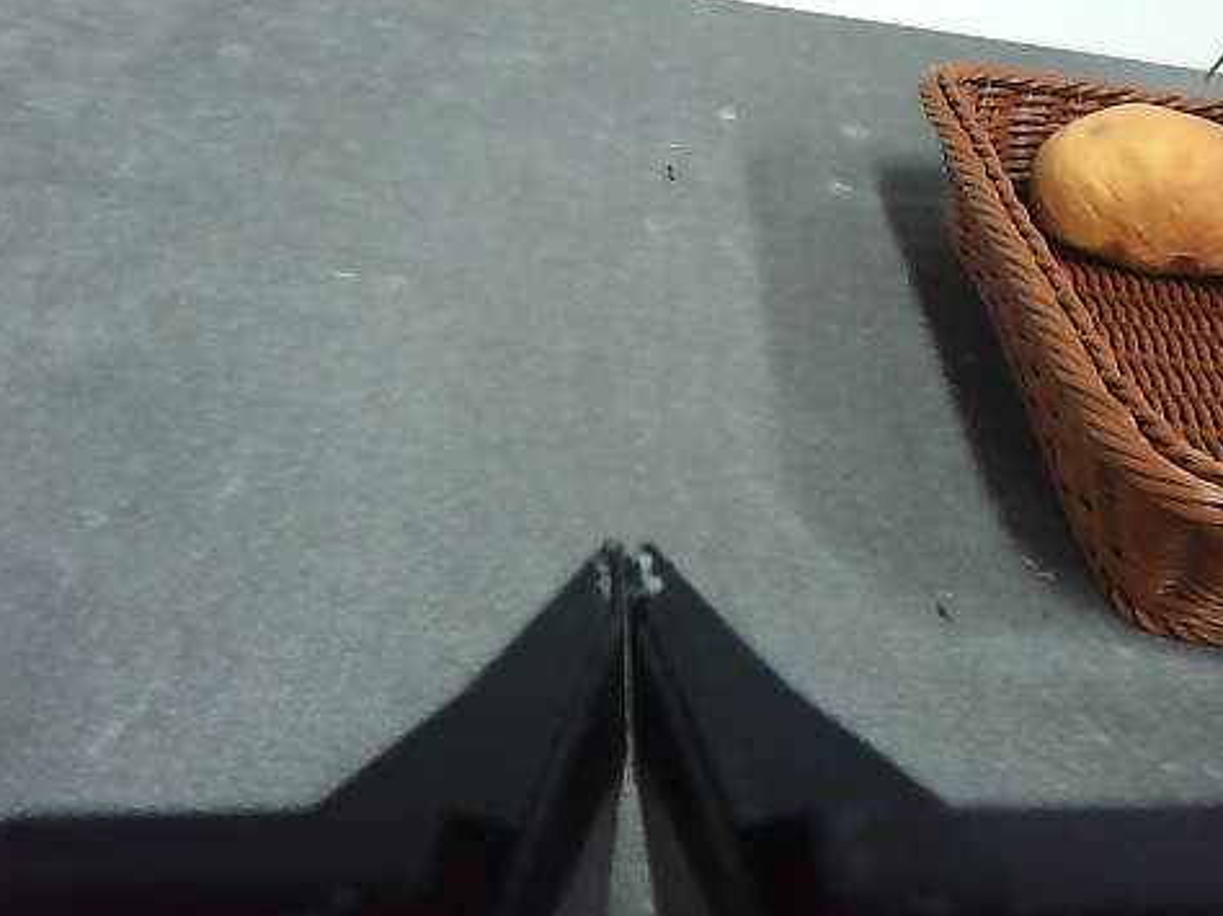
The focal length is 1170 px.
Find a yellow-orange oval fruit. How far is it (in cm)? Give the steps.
Location: (1152, 189)
Opposite edges: (1134, 269), (1186, 115)
Apparent span = sqrt((1186 - 1134)^2 + (269 - 115)^2) = 163 px
True span ≈ 6.0 cm
Depth = focal length * true span / apparent span = 1170 * 6.0 / 163 = 43.1 cm
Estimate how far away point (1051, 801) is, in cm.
26.0
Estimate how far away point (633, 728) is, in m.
0.118
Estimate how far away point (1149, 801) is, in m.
0.264
